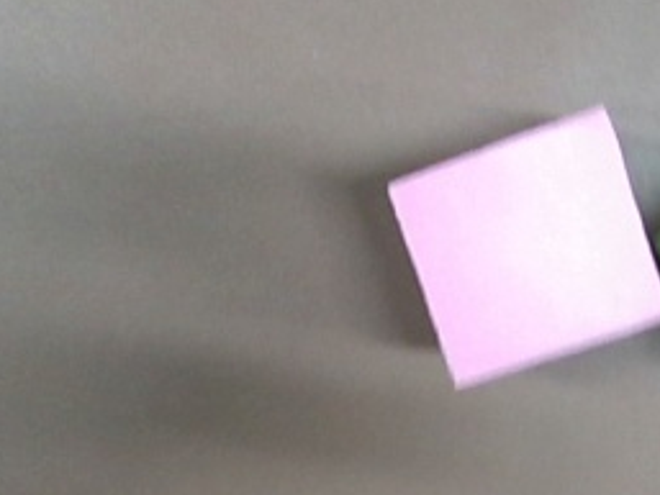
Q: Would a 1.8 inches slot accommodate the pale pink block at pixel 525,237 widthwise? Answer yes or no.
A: No.
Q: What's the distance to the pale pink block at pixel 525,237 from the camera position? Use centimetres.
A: 27 centimetres.
